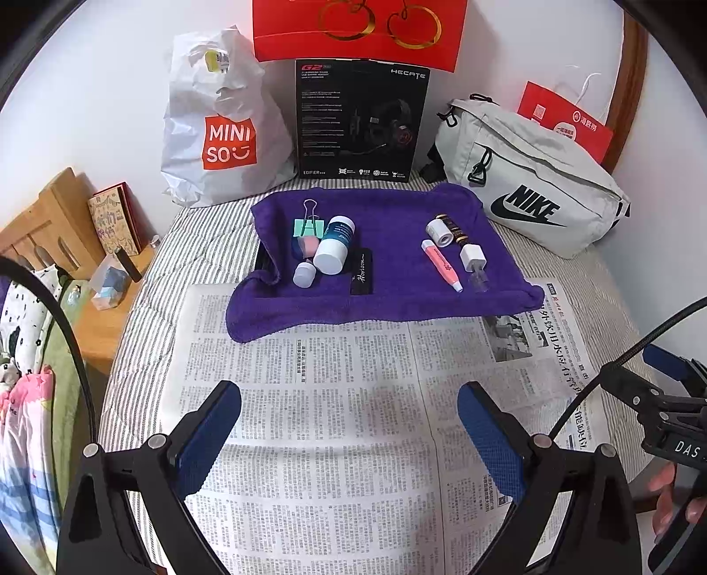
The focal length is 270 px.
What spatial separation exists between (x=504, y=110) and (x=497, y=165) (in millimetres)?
115

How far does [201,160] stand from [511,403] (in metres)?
0.530

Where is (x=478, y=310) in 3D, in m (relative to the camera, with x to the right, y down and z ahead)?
(0.154, 0.004, 0.300)

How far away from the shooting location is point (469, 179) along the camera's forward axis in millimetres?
379

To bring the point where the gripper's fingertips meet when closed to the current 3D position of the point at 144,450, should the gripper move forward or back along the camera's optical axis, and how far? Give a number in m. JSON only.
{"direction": "back", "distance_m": 0.073}

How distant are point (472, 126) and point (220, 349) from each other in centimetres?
48.8

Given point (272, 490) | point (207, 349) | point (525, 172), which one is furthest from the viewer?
point (525, 172)

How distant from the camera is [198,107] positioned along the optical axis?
264mm

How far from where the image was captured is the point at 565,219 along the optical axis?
13.35 inches

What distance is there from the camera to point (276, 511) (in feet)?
0.588

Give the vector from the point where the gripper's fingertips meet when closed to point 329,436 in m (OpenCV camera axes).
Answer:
(-0.018, 0.081, 0.093)

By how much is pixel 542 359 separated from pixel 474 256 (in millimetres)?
163

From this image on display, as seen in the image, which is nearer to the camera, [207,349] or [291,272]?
[207,349]

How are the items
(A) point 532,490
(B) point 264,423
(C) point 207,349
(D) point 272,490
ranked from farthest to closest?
(C) point 207,349 > (B) point 264,423 > (D) point 272,490 > (A) point 532,490

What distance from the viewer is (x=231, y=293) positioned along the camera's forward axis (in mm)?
310

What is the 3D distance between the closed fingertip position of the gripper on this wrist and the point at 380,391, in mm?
137

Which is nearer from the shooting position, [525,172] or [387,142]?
[525,172]

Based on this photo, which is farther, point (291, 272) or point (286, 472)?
point (291, 272)

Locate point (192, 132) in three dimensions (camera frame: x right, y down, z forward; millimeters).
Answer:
(-241, -267, 300)

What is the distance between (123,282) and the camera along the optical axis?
0.507 meters

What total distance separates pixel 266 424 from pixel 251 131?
1.200 ft

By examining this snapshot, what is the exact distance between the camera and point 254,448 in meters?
0.211

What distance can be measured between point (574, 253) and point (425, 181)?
33.7 centimetres

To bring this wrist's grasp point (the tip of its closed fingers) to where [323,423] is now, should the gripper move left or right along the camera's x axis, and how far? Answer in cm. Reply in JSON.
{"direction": "left", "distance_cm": 2.4}

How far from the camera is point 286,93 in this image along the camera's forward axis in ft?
1.143

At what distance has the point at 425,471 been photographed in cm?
20.5

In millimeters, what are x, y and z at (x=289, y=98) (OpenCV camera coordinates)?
(-104, -357, 356)
